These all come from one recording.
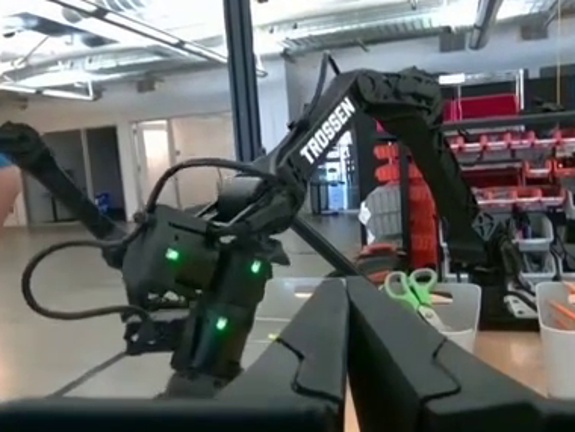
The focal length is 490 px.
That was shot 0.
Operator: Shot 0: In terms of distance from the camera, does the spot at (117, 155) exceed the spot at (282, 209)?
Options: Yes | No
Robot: Yes
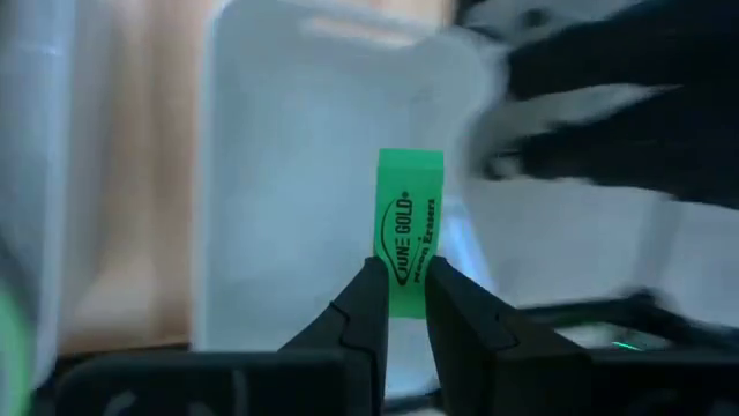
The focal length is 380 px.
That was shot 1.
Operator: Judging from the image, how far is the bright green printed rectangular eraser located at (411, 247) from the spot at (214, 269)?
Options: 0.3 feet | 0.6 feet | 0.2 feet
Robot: 0.6 feet
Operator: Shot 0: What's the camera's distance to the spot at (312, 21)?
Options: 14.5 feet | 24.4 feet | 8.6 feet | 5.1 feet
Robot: 14.5 feet
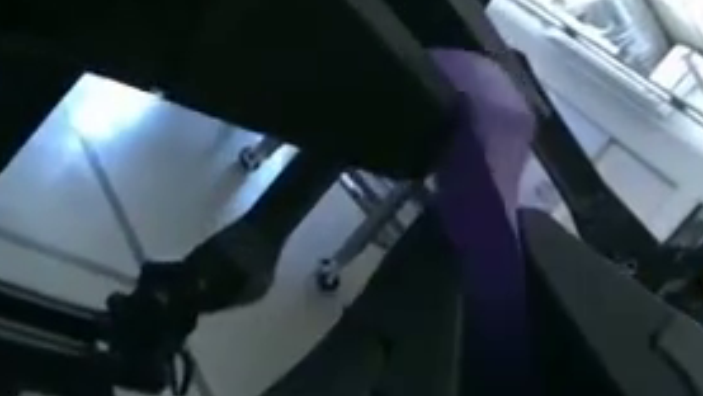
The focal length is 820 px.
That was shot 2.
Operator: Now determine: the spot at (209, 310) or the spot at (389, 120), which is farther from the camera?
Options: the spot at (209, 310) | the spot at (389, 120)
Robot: the spot at (209, 310)
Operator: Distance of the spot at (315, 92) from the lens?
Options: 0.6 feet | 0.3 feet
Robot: 0.3 feet
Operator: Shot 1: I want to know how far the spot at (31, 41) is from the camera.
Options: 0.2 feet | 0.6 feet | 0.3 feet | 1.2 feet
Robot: 0.6 feet
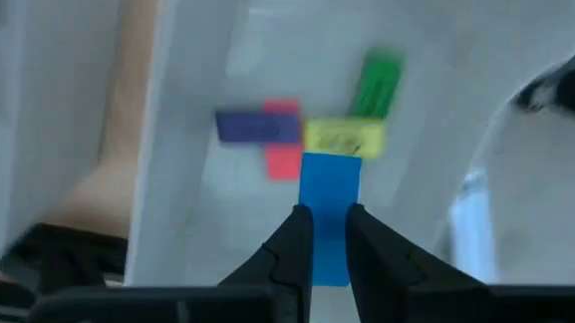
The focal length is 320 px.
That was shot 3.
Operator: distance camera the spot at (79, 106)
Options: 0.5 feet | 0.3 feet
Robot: 0.5 feet
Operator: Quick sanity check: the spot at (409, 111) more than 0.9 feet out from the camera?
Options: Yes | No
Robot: No
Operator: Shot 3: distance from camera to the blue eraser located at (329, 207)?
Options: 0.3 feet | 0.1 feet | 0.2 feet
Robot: 0.3 feet
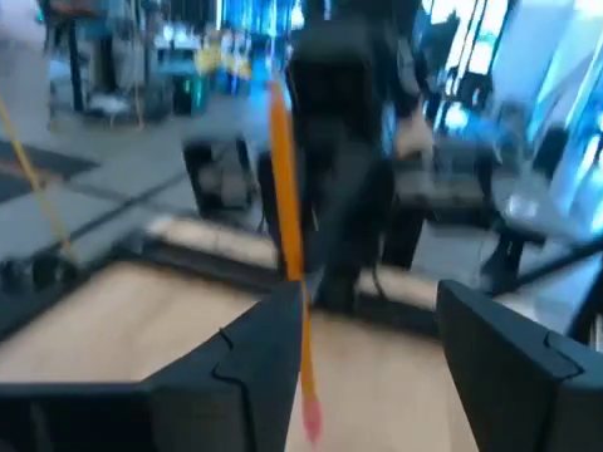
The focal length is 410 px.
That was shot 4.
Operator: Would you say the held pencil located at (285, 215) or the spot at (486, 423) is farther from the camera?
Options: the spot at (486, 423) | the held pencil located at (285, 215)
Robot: the held pencil located at (285, 215)
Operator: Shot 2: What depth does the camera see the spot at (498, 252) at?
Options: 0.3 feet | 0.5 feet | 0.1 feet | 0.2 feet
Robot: 0.3 feet
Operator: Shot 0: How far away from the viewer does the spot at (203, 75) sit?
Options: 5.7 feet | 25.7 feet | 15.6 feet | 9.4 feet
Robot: 15.6 feet
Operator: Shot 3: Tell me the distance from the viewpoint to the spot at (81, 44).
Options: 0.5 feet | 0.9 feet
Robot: 0.5 feet
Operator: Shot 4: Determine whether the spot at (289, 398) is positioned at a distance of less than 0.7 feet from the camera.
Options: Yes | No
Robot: Yes
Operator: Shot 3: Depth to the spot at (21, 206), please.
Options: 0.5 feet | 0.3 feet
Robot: 0.5 feet
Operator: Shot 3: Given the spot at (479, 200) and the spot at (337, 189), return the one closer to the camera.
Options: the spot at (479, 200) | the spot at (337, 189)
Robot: the spot at (337, 189)
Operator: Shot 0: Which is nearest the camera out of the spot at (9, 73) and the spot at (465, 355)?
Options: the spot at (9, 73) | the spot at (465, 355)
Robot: the spot at (465, 355)
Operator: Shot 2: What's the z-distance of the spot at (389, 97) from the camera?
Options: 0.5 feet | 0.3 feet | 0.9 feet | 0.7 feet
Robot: 0.3 feet
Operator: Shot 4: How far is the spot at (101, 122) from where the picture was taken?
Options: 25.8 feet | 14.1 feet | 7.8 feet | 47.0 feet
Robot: 14.1 feet
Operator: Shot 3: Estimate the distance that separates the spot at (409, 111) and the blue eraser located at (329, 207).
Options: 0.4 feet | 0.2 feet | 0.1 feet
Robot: 0.4 feet
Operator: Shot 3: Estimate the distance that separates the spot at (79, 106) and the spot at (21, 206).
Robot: 0.2 feet
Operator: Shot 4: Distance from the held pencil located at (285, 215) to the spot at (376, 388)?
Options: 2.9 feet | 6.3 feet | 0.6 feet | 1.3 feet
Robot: 1.3 feet
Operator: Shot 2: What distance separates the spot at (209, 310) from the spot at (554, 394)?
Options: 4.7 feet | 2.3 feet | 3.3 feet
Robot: 2.3 feet
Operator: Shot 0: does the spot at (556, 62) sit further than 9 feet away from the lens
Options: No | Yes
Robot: Yes
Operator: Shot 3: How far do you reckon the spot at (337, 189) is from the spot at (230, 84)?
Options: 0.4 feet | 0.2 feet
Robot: 0.4 feet
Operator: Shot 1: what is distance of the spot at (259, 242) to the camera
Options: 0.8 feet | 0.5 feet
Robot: 0.8 feet
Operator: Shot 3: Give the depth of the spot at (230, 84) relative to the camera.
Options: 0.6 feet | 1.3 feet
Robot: 0.6 feet
